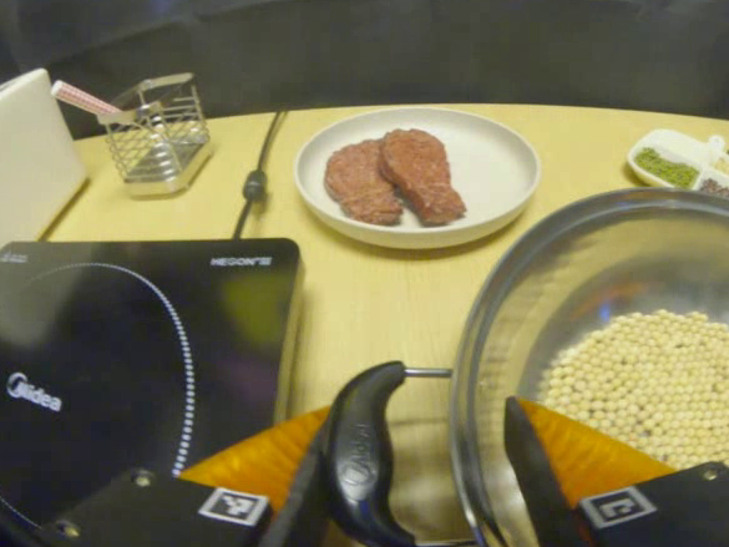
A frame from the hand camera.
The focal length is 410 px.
[request] Find the depth of the steel pot at x=690, y=261. (in cm)
[reply] The depth is 19.5 cm.
[request] Find the distance between the black induction cooktop at x=119, y=363 and the camera. (in cm)
[reply] Close to 17.5 cm.
[request] Need the farther of the white plate at x=494, y=162 and point x=125, y=51 from the camera.
[reply] The farther one is point x=125, y=51.
[request] I want to know how far the white plate at x=494, y=162 is from the steel pot at x=690, y=261. (in cm)
[reply] 21.6 cm or so.
[request] What's farther from the viewpoint: point x=601, y=28 or point x=393, y=338?
[reply] That would be point x=601, y=28.
